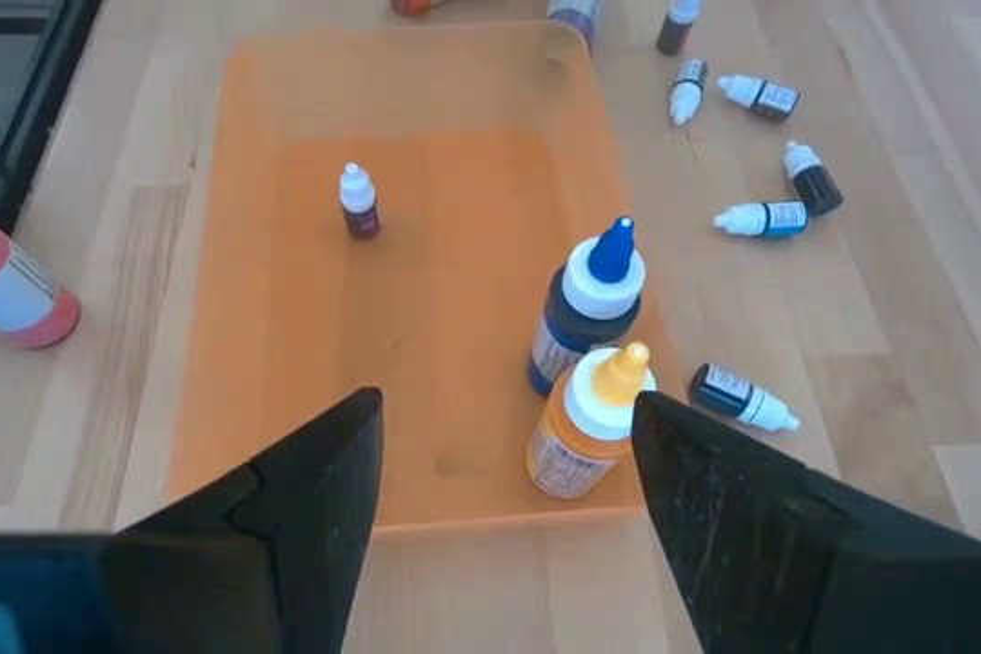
Query: Check whether the blue-capped bottle at pixel (594,287) sits less than 6 cm away from the jaw tips.
Result: no
Query: Hey, is the orange bottle at pixel (578,445) within 20 cm of your fingertips right now?
Result: yes
Query: I'd like to know the vertical offset, gripper frame, from my fingers' line to the cap at pixel (356,189). Use cm.
Result: up 1.6 cm
Query: How far should you strafe to line up with the cap at pixel (356,189) in cm?
Result: left 6.2 cm
